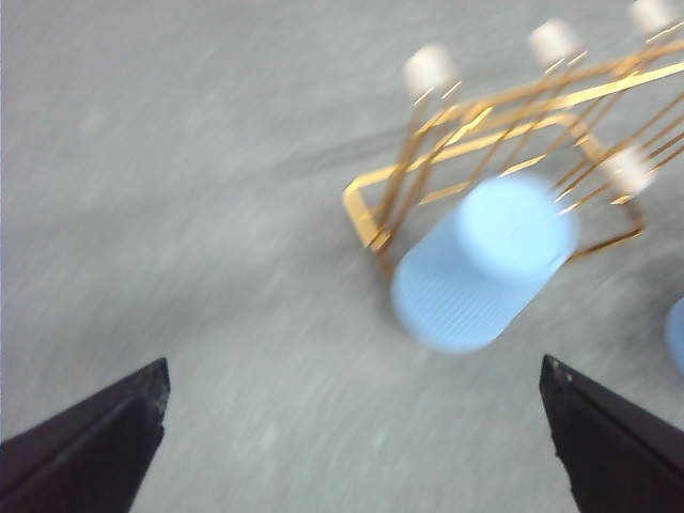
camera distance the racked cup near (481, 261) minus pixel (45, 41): -0.193 m
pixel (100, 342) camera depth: 0.344 m
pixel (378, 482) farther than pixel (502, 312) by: 0.055 m
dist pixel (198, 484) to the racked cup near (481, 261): 0.235 m
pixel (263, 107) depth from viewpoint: 0.430 m
